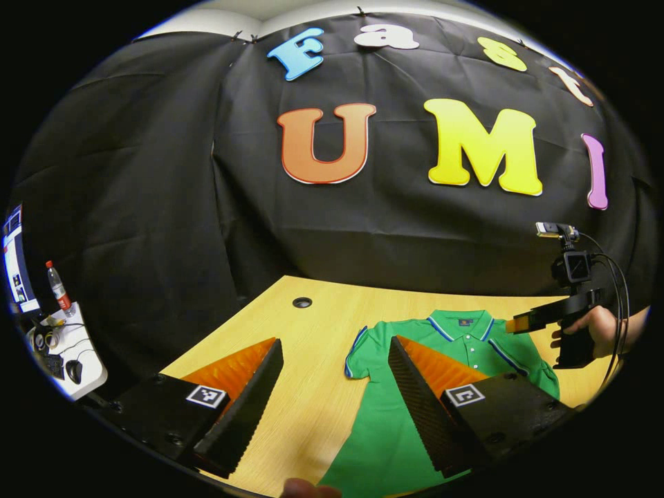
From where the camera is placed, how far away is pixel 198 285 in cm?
64.8

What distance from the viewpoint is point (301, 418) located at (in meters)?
0.217

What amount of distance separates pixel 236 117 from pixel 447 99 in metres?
0.652

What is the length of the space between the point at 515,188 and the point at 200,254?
970 millimetres

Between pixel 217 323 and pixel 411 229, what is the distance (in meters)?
0.771

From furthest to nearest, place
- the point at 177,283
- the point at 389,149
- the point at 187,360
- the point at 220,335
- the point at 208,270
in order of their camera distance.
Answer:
the point at 208,270, the point at 177,283, the point at 389,149, the point at 220,335, the point at 187,360

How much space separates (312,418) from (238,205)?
689 millimetres

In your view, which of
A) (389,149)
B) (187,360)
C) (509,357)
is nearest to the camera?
(509,357)

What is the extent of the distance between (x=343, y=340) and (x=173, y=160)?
732 mm

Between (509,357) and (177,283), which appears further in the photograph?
(177,283)

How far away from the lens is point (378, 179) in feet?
1.810

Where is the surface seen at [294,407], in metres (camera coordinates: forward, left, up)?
(0.238, 0.056, -0.257)

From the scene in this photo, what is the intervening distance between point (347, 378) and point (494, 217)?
552 mm

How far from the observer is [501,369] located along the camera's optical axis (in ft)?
0.837

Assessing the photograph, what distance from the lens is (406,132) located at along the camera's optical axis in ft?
1.593

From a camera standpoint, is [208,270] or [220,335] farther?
[208,270]

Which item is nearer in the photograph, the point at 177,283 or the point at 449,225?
the point at 449,225

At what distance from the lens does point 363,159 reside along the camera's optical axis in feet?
1.796

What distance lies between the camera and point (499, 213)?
458mm

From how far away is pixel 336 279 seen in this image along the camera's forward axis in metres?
0.684

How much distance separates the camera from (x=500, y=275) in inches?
20.08

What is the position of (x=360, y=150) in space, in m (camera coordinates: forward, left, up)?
(0.542, -0.076, 0.303)

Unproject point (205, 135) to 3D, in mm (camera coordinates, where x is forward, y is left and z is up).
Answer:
(558, 423, 428)
